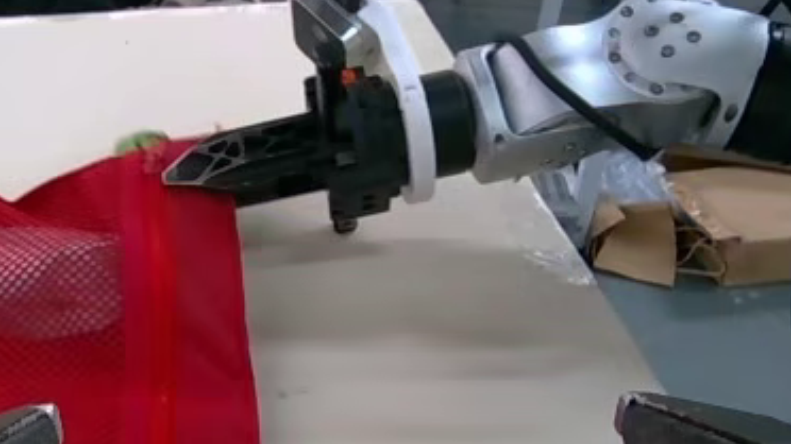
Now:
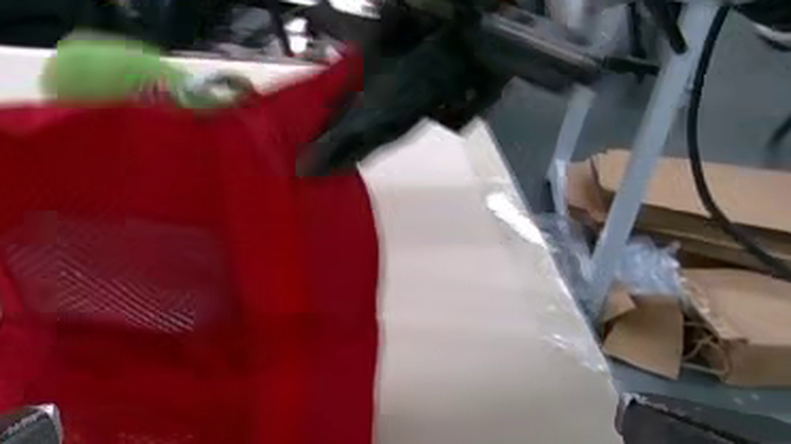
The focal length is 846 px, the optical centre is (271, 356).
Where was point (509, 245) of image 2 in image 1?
hidden
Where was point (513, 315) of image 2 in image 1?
[490, 236]
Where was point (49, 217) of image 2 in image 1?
moved
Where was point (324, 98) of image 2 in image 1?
moved
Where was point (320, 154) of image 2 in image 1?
moved
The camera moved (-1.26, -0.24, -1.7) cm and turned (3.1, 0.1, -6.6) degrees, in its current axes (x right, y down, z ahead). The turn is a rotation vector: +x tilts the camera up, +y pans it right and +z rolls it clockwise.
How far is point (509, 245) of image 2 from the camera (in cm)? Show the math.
In image 1: hidden, so can't triangulate
Estimated depth: about 48.0 cm
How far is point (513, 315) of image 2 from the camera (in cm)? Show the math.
In image 1: (490, 236)
Lens distortion: small
Corrected for the turn = (490, 236) rotated by (-3.1, -0.1, 6.6) degrees = (497, 308)
Shift in x = 497 - 513 = -16 px
Pixels from centre = 497 - 271 = 226 px
Depth = (focal length * move right - pixels from centre * move ahead) / shift = (846 * (-1.26) - 226 * (-1.7)) / (-16) = (-1065.96 - (-384.2)) / (-16) = -681.76 / (-16) = 42.6 cm
